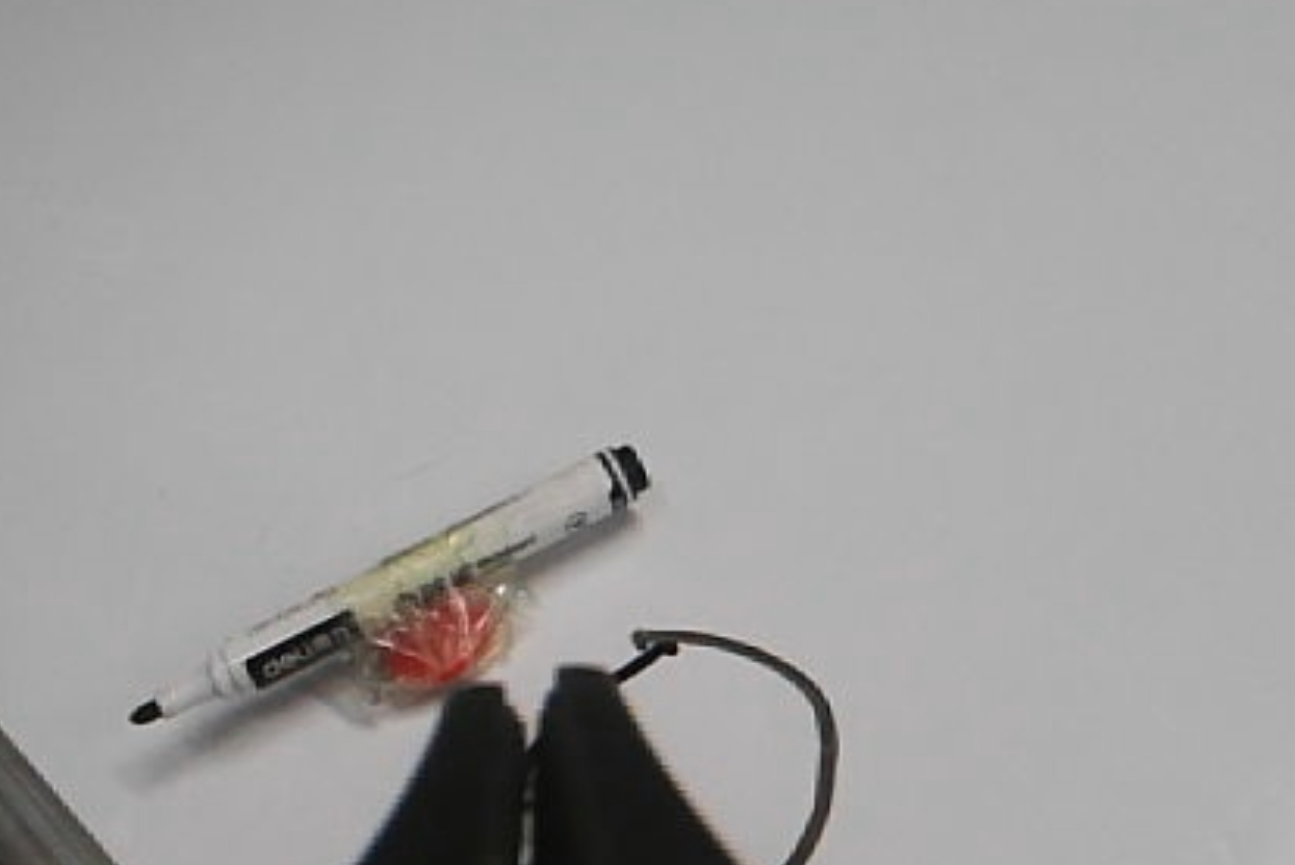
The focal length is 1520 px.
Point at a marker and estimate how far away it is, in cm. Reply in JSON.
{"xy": [329, 626], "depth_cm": 36.8}
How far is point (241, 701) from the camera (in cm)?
38.7
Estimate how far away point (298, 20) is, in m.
0.620
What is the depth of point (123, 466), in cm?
46.1
